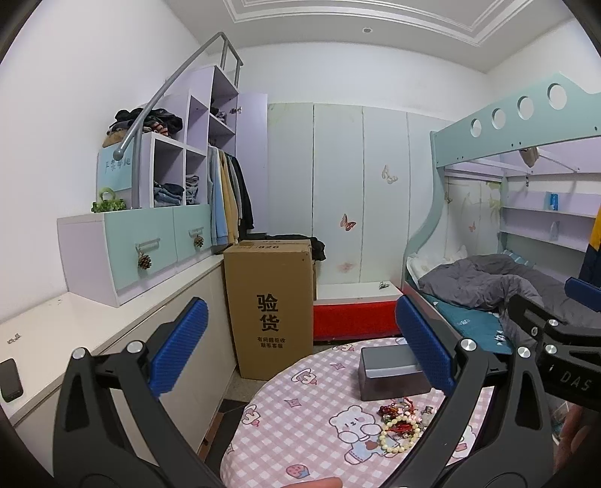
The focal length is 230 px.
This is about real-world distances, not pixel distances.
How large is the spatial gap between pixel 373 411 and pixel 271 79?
2.11 metres

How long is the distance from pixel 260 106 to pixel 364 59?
1.03m

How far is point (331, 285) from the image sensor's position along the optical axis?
1780 millimetres

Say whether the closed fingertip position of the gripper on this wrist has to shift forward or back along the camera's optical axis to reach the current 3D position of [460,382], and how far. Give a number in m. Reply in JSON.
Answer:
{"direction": "back", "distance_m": 0.085}

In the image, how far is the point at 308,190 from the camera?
5.707ft

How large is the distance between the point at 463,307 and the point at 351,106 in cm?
165.8

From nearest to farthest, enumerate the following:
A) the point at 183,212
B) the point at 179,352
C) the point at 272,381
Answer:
the point at 179,352 < the point at 272,381 < the point at 183,212

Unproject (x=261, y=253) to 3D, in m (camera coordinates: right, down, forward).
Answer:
(-0.192, 0.102, 1.082)

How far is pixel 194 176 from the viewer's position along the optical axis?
1129 millimetres

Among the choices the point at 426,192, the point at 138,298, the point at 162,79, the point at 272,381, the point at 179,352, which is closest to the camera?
the point at 179,352

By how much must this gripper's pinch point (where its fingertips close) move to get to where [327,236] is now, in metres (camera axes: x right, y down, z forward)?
(0.198, -0.004, 1.653)

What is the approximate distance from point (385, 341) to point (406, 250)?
54.61 inches

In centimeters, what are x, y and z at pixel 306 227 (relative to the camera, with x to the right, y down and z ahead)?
(3.3, -3.8, 177.9)

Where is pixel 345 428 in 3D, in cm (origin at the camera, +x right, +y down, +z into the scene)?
(7.1, 31.9, 27.2)

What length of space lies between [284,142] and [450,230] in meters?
1.57

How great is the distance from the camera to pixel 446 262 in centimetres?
165.1

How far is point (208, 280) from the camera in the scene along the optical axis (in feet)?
3.20

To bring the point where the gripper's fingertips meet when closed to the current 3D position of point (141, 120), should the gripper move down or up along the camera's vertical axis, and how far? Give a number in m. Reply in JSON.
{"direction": "up", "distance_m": 0.439}

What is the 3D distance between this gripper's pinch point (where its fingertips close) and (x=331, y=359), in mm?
430

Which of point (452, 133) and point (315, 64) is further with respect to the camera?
point (315, 64)

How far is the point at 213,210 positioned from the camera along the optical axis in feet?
3.95

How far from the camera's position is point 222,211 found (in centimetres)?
123.3

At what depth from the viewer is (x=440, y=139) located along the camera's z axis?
4.866 ft

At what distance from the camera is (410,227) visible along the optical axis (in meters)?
1.74

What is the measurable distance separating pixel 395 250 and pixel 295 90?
153.5cm

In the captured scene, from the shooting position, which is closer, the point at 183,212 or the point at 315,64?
the point at 183,212

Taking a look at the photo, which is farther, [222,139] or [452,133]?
[222,139]
